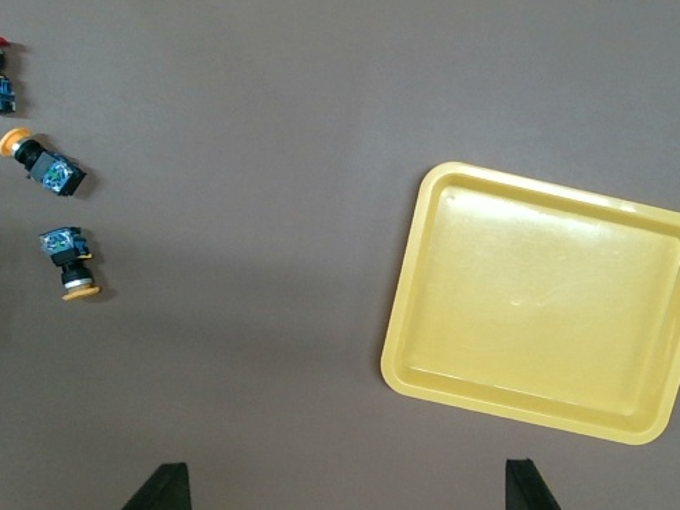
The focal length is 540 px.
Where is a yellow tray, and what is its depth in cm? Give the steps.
Location: (549, 304)
Endpoints: (523, 420), (575, 190)
Span in pixels = √((575 - 523)² + (420 - 190)²) = 236 px
Physical span ≈ 26.1 cm
Depth = focal length × physical span / span in pixels = 540 × 26.1 / 236 = 59.7 cm
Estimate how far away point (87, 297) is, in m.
0.625
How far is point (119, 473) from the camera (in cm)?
64.9
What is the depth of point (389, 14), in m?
0.581
